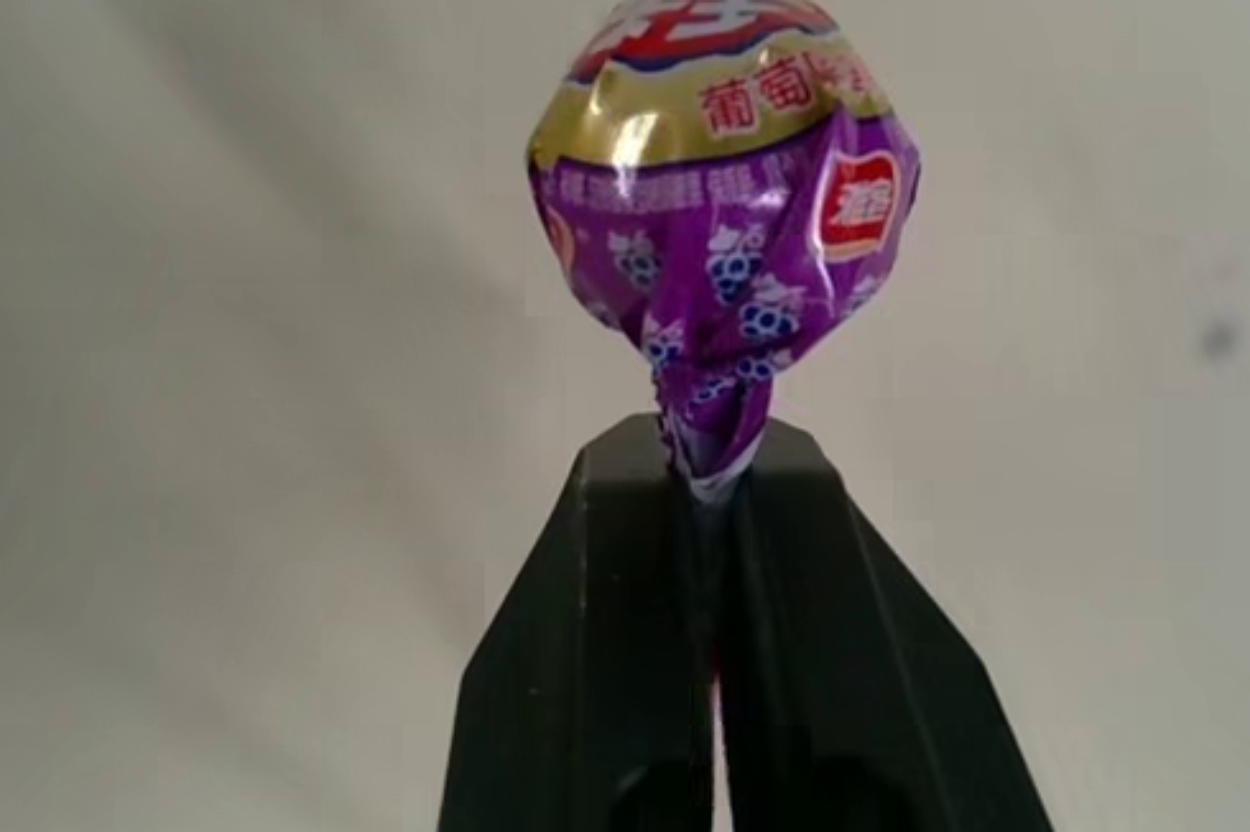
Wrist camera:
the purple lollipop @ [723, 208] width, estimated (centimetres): 2.7
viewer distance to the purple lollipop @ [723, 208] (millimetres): 70
